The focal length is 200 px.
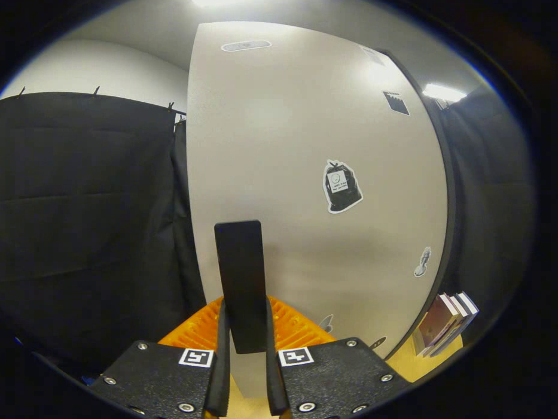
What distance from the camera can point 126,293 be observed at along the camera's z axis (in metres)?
0.752

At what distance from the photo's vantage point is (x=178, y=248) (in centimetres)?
108.8

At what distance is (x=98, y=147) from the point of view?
67.6 cm

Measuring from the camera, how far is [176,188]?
116.0 cm

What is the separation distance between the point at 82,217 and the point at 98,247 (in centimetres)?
20.4

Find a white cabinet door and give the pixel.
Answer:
(310, 143)

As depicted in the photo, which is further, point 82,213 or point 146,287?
point 146,287

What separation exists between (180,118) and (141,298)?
1627 mm

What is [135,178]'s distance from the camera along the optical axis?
3.078 ft

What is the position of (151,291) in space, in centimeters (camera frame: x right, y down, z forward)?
(-74.0, 56.5, 88.6)

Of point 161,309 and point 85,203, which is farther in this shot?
point 161,309

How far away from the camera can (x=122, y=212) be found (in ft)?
2.742

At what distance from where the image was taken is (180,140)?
48.97 inches

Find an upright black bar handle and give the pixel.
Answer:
(238,263)

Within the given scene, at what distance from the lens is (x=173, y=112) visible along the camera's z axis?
1280 mm

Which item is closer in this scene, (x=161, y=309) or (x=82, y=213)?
(x=82, y=213)

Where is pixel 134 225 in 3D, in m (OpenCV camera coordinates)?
(-0.822, 0.103, 0.898)

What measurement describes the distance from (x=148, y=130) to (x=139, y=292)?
123.4cm

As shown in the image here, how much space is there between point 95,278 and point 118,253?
22.2 cm
